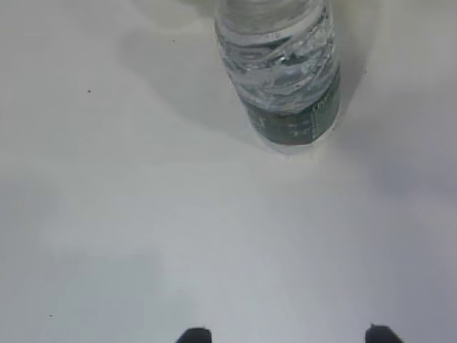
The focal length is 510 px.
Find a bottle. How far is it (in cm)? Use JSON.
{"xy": [280, 58], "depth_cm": 22.4}
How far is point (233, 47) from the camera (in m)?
0.223
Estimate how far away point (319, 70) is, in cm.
24.4
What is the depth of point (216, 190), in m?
0.348
